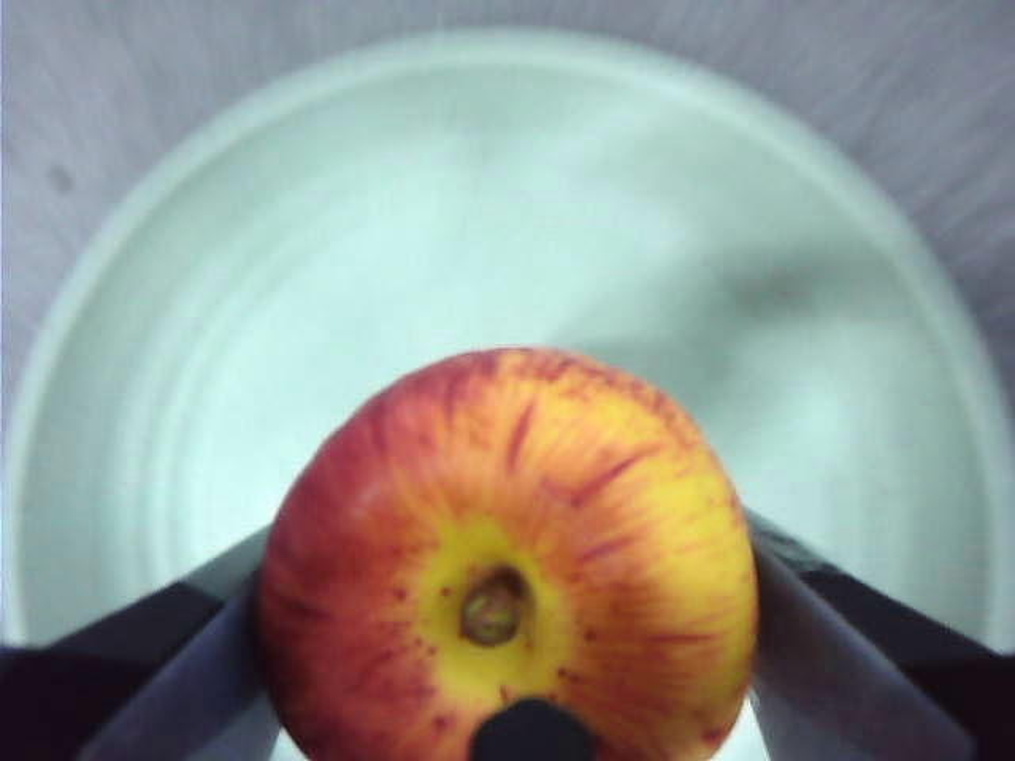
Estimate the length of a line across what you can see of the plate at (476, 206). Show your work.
Actual span ~ 23.1 cm
Edge pixels: (41, 337), (976, 340)
Span in pixels = sqrt((976 - 41)**2 + (340 - 337)**2) = 935 px
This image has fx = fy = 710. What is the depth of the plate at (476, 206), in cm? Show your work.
Distance from the camera = focal length * actual span / span in pixels = 710 * 23.1 / 935 = 17.5 cm
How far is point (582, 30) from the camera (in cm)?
18.4
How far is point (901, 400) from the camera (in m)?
0.167
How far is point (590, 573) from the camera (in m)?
0.085
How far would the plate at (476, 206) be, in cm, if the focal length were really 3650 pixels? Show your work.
Distance from the camera = focal length * actual span / span in pixels = 3650 * 23.1 / 935 = 90.2 cm
